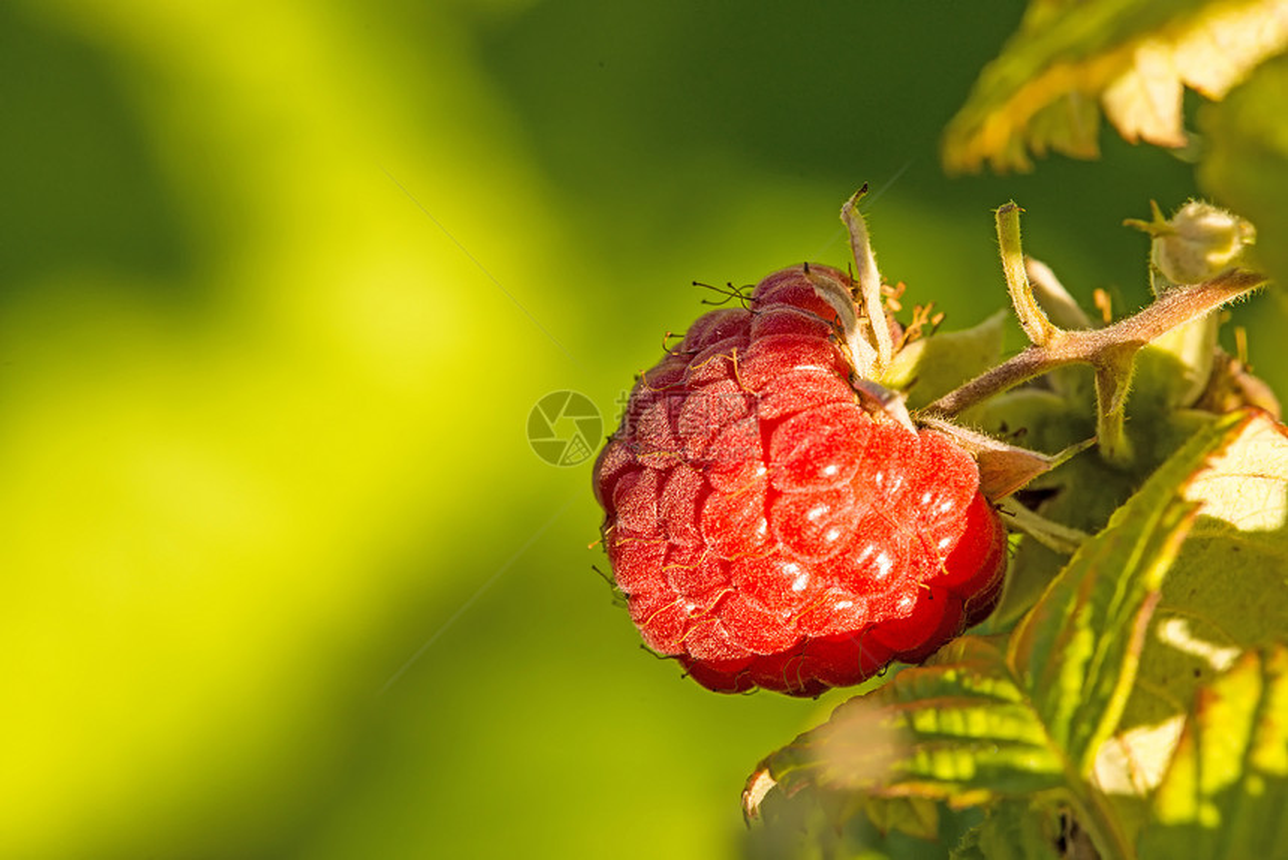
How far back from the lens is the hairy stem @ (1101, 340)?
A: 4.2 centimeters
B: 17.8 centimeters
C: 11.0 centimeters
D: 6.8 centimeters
D
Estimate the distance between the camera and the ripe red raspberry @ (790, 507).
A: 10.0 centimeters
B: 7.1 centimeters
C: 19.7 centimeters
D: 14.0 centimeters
B
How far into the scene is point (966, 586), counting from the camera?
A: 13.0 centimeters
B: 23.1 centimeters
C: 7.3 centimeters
C
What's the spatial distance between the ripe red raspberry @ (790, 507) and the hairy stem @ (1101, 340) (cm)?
1.7 centimeters.
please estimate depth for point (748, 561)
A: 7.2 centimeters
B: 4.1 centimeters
A
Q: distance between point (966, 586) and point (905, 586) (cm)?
0.3 centimeters.
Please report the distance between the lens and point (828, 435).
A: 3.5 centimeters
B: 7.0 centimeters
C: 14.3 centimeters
B
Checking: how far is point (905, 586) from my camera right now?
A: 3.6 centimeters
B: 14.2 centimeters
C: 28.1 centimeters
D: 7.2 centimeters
D
